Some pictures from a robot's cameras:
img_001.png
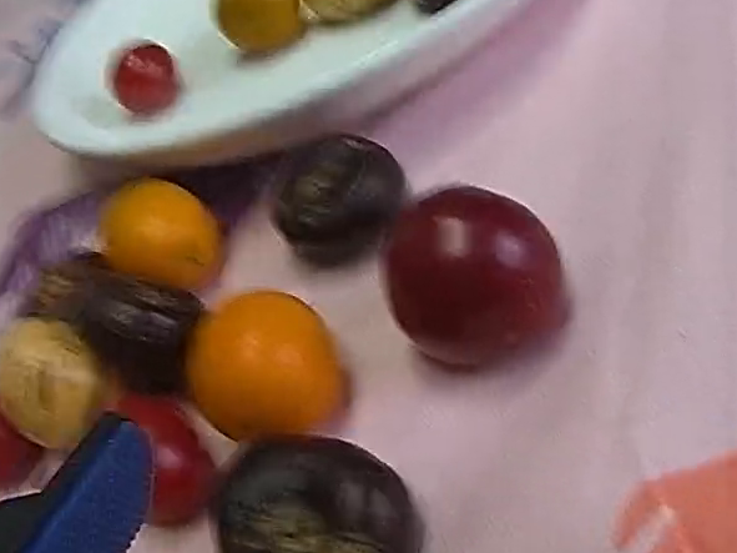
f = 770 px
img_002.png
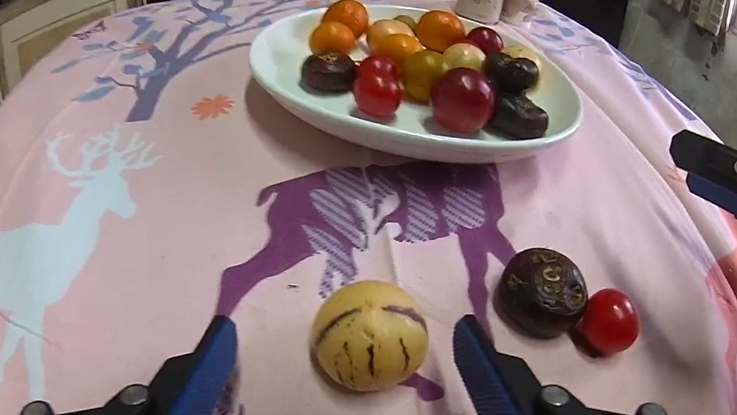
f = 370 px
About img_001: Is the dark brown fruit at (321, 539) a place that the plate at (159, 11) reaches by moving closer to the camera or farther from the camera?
closer
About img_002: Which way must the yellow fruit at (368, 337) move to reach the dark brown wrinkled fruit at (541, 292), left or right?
right
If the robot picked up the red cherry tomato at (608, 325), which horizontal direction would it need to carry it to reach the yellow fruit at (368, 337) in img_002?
left
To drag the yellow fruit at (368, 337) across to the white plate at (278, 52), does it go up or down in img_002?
up
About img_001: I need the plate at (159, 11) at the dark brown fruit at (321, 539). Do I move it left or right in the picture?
right
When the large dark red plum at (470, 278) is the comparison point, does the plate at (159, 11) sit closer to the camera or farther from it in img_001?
farther
